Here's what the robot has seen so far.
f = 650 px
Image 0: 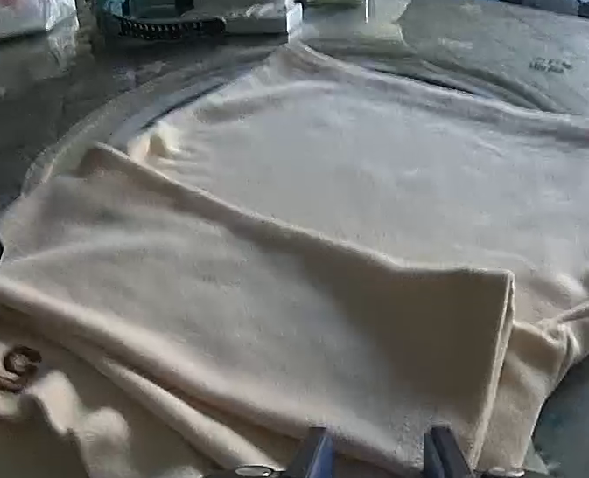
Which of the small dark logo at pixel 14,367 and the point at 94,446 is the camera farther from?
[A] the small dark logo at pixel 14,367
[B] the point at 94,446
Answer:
A
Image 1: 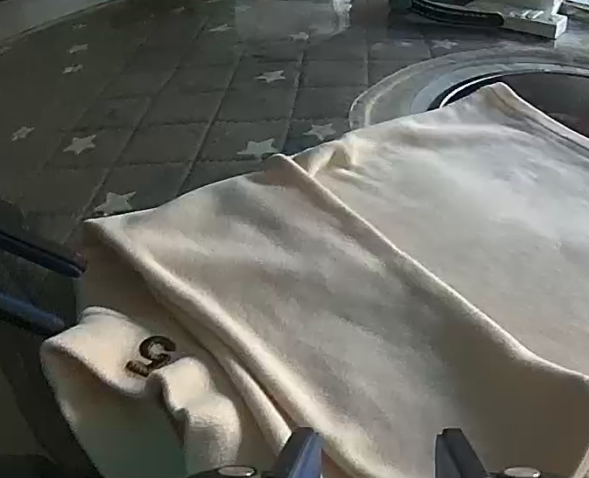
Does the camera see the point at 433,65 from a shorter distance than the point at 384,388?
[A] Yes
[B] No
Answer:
B
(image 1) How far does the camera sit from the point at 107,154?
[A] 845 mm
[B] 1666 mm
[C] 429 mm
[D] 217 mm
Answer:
C
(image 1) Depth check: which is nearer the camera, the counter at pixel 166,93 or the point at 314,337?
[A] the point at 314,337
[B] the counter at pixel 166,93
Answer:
A
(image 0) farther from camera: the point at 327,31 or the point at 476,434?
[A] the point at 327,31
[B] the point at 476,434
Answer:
A
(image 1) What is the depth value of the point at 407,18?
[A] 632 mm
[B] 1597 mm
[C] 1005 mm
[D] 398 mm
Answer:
A
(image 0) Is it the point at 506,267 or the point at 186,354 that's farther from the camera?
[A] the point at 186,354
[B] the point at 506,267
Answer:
B
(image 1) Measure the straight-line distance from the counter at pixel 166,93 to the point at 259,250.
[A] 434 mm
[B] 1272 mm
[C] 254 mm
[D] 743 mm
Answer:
C
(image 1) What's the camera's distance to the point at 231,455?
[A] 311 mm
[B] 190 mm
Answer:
B
